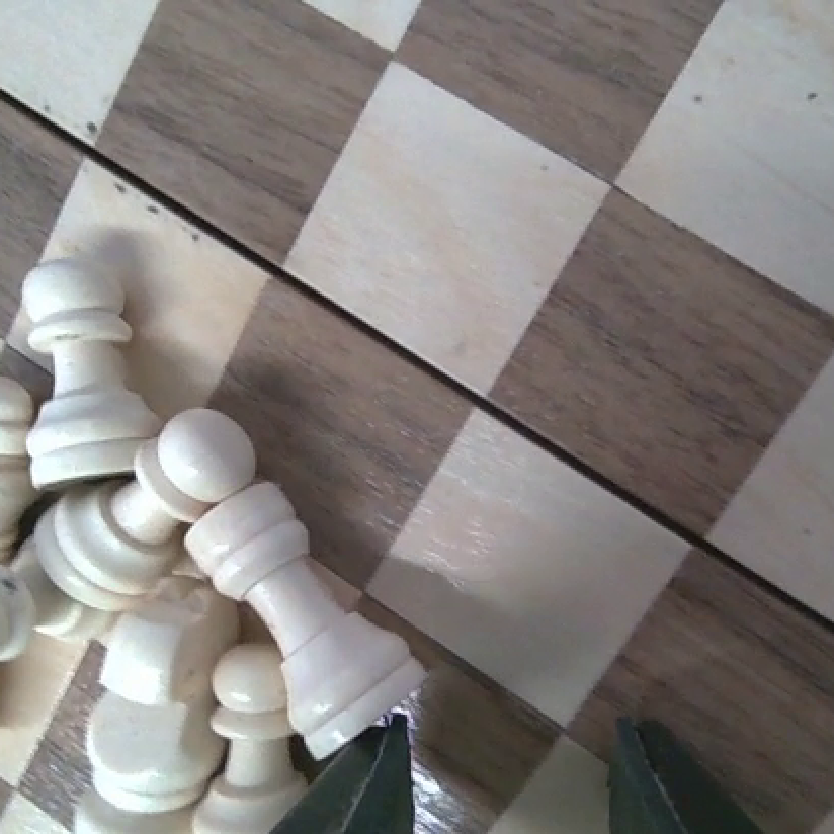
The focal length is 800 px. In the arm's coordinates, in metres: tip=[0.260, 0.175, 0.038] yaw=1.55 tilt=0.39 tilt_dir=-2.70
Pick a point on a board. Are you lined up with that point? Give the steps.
Board: pixel (800, 142)
Where the gripper would land: (517, 748)
Offset right in the image: about 0.032 m
Offset up in the image: about 0.072 m
Image right, in the arm's axes = (cos(yaw), sin(yaw)) = (cos(1.55), sin(1.55)) = (0.021, 1.000)
Image up, in the arm's axes = (-sin(yaw), cos(yaw)) = (-1.000, 0.021)
Move = offset right * image right + offset up * image up = 0.032 * (0.021, 1.000) + 0.072 * (-1.000, 0.021) = (-0.071, 0.034) m
New position = tip + move = (0.260, 0.175) + (-0.071, 0.034) = (0.189, 0.209) m
Length of the move = sqrt((-0.071)^2 + 0.034^2) = 0.079 m
Lined up (within 0.02 m)? 0.079 >= 0.02, so no
